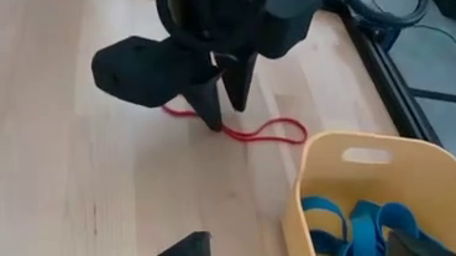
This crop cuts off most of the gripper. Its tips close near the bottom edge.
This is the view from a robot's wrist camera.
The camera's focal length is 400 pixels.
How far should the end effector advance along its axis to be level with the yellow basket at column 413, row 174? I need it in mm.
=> 213mm ahead.
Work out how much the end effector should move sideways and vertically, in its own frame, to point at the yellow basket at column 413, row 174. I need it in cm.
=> Move 11.8cm to the right and 5.2cm down.
